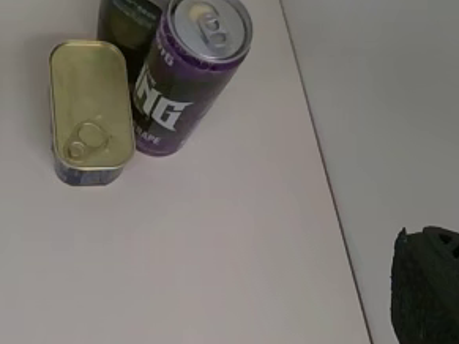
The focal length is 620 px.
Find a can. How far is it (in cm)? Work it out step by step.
Position in the image: (199, 49)
Edge pixels: (149, 54), (222, 90)
Size in pixels = √((222 - 149)² + (90 - 54)²) = 81 px
Real size ≈ 5.2 cm
Distance from the camera = focal length × real size / size in pixels = 620 × 5.2 / 81 = 39.8 cm
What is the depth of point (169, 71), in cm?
38.4
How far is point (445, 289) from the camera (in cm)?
9.3
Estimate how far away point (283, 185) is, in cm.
53.2
